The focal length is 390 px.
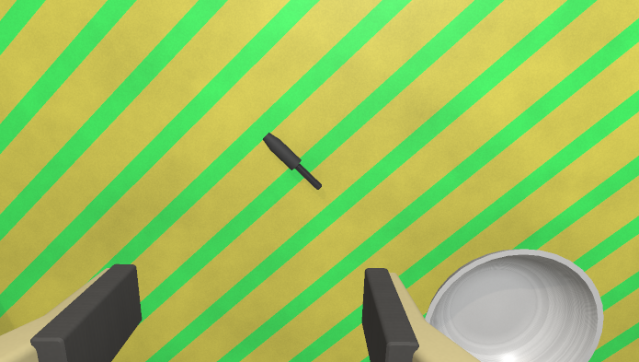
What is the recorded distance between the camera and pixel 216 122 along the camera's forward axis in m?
0.21

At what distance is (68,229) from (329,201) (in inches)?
6.03

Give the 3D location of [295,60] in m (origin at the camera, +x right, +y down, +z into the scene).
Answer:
(-0.012, -0.062, 0.203)

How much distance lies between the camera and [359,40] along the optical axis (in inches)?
7.89

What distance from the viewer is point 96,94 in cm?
20.7

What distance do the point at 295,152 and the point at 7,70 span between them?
0.16 m

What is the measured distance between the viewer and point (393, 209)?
222 mm

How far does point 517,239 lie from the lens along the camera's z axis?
22.6 centimetres

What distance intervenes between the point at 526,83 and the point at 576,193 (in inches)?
2.75

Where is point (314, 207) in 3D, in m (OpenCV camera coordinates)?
(-0.003, 0.015, 0.221)

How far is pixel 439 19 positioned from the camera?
0.649 ft

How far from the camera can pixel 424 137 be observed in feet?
0.69

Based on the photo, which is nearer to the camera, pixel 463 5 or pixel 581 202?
pixel 463 5

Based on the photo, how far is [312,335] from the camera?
0.24 metres

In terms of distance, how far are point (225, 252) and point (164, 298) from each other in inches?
1.98
